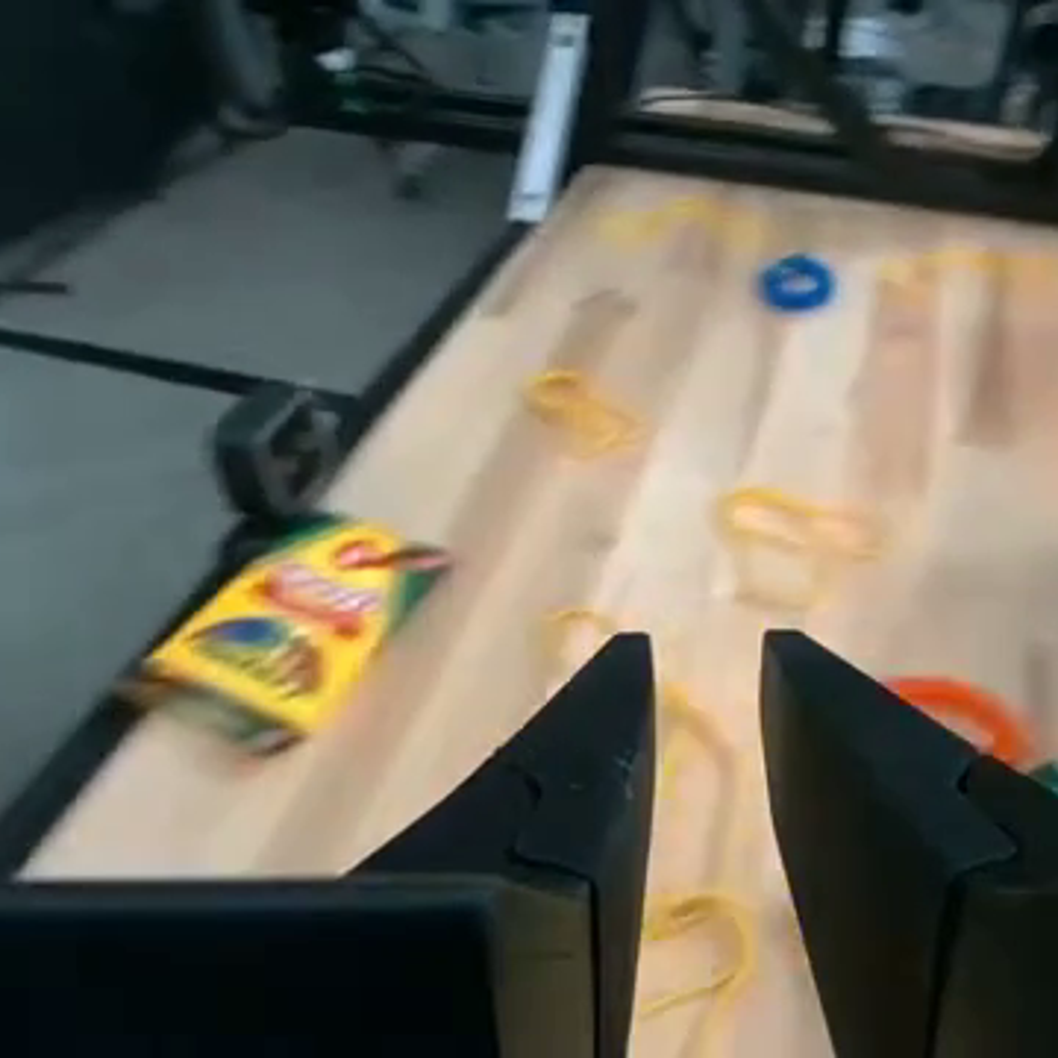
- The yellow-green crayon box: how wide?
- 10.6cm.
